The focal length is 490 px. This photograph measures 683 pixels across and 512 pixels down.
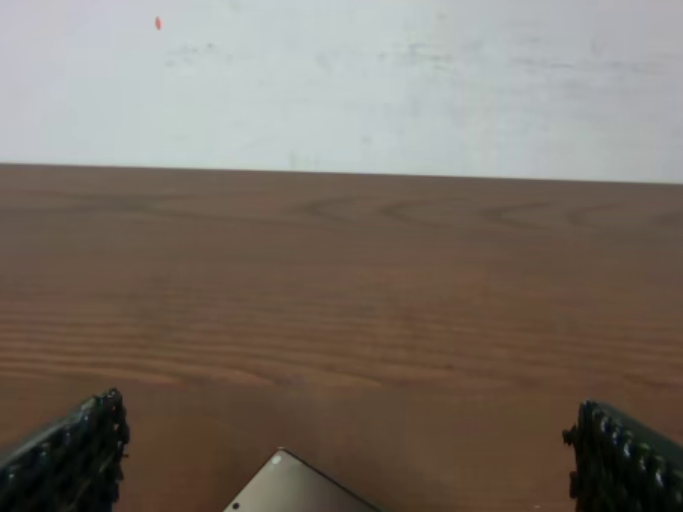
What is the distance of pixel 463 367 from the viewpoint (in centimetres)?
33.9

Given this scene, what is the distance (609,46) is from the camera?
21.17 inches

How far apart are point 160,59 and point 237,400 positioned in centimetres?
41.4

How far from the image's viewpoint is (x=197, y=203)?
0.540 metres

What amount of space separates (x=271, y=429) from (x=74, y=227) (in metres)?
0.321

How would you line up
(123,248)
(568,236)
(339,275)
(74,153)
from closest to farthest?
(339,275)
(123,248)
(568,236)
(74,153)

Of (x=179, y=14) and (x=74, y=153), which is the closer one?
(x=179, y=14)

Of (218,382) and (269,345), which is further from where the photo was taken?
(269,345)

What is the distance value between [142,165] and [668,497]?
0.640m

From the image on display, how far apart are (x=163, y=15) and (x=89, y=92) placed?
0.422 feet

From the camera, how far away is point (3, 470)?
7.0cm

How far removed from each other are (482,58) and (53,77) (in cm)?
48.5

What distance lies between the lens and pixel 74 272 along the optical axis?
0.423 m

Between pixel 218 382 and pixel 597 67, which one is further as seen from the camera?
pixel 597 67

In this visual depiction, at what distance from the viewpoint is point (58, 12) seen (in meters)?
0.527

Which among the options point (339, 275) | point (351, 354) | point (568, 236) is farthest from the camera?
point (568, 236)

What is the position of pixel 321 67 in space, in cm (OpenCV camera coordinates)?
(-2.2, -21.3, 55.3)

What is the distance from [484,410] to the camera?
0.307 metres

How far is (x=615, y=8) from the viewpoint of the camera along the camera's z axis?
0.517 m

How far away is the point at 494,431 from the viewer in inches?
11.58

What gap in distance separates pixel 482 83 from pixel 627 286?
27.9cm

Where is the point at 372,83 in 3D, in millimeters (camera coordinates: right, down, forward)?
(36, -198, 562)

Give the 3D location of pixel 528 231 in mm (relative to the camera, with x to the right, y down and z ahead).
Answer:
(195, -25, 505)
